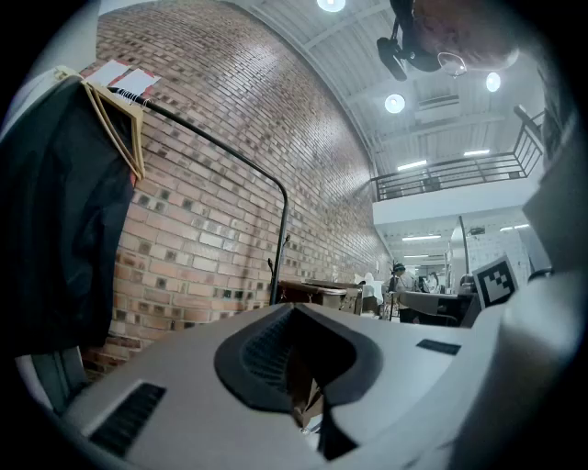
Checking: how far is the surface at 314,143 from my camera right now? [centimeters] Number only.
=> 144.3
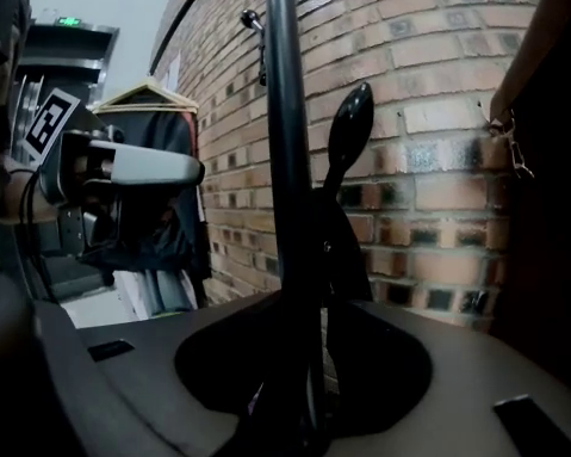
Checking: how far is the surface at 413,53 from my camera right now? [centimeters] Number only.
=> 16.9
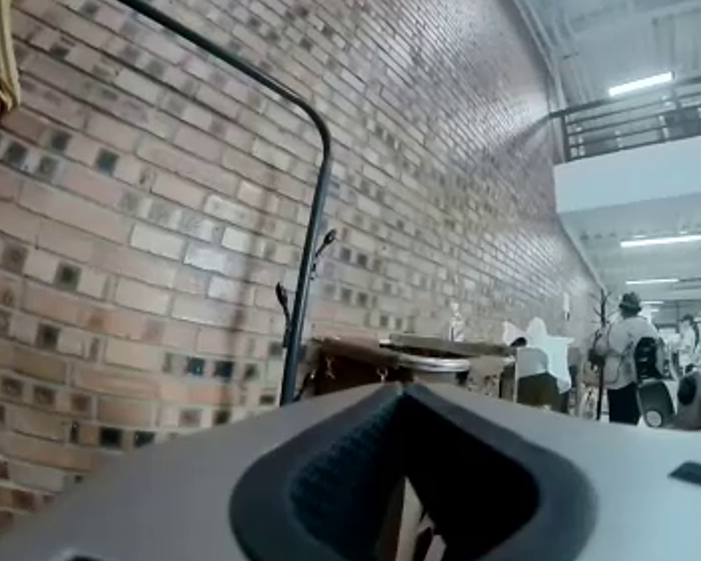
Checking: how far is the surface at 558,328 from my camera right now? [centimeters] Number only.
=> 273.6
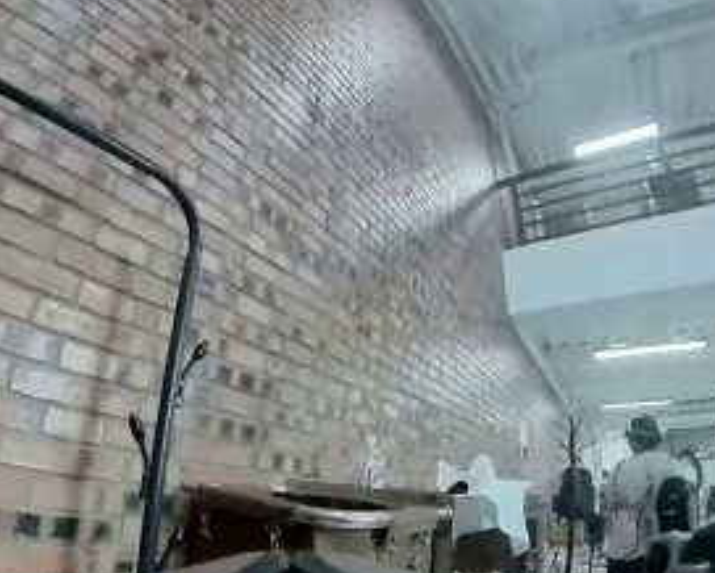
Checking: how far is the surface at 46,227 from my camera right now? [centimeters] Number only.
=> 60.1
